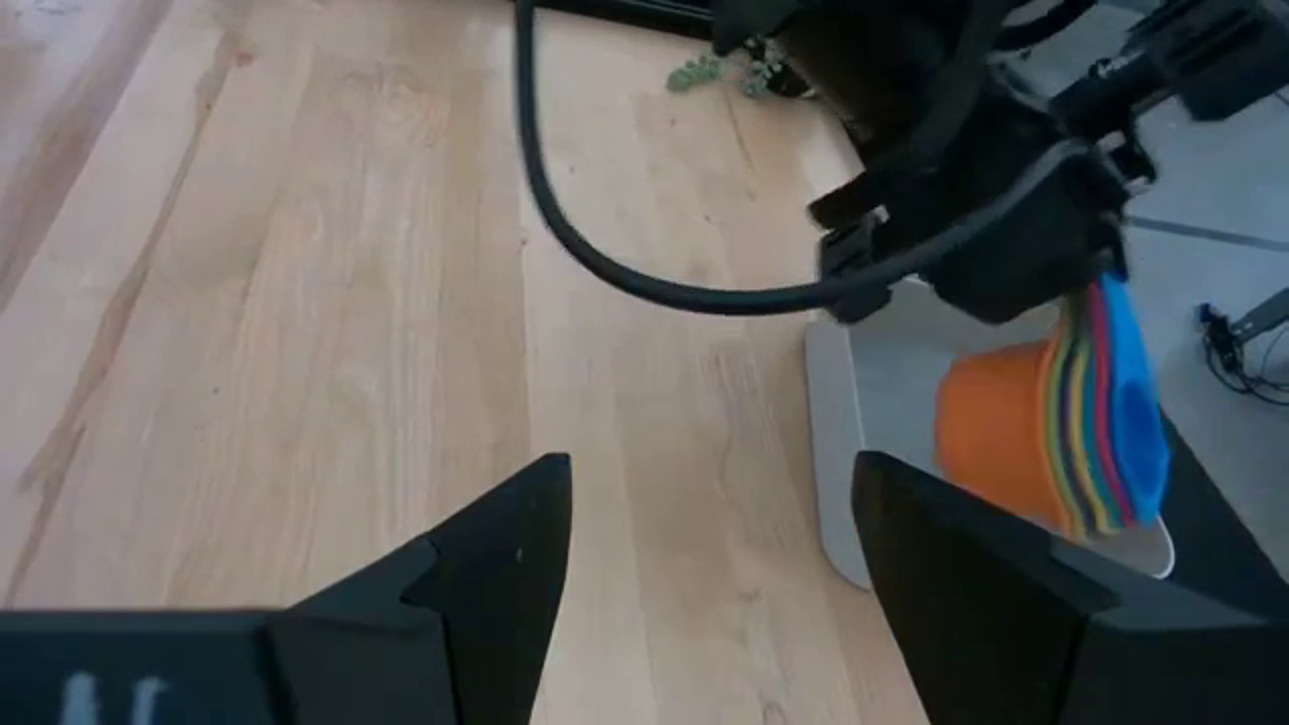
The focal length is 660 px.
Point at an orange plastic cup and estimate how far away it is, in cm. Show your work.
Location: (991, 425)
Opposite edges: (937, 443), (1044, 436)
Size in the image = √((1044 - 937)² + (443 - 436)²) = 107 px
Physical size ≈ 4.9 cm
Depth = focal length · physical size / size in the image = 660 · 4.9 / 107 = 30.2 cm
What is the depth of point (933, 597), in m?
0.081
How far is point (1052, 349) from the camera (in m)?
0.272
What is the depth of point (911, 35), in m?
0.219
